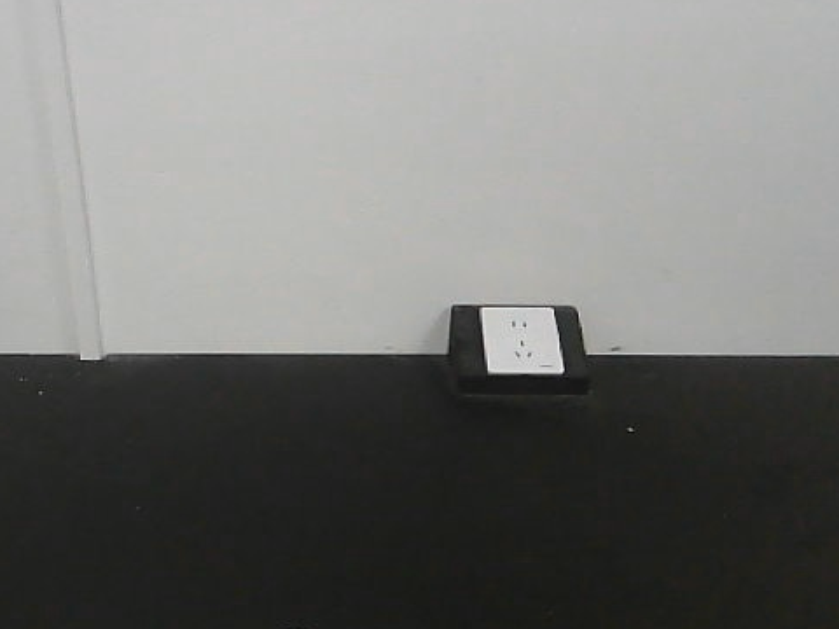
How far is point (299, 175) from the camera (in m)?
0.960
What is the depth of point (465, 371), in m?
0.967
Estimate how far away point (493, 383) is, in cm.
95.7
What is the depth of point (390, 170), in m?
0.956
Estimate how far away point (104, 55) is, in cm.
90.4
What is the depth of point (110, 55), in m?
0.904
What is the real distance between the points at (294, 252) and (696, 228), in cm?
46.5
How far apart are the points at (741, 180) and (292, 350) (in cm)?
54.9
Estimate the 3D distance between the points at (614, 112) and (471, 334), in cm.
28.9
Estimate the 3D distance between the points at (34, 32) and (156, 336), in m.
0.370
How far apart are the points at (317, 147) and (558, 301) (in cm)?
33.7
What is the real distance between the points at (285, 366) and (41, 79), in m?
0.423
